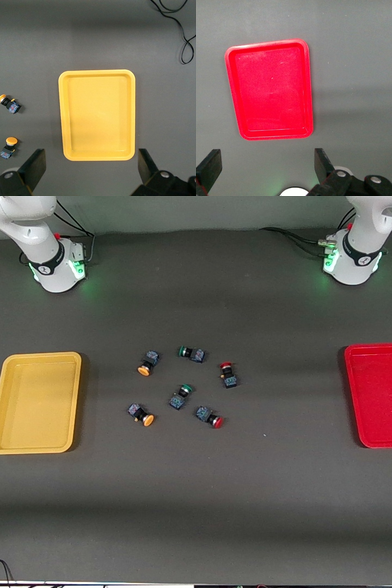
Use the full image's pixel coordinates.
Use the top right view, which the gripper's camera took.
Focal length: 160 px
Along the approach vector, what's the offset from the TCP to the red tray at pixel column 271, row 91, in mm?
391mm.
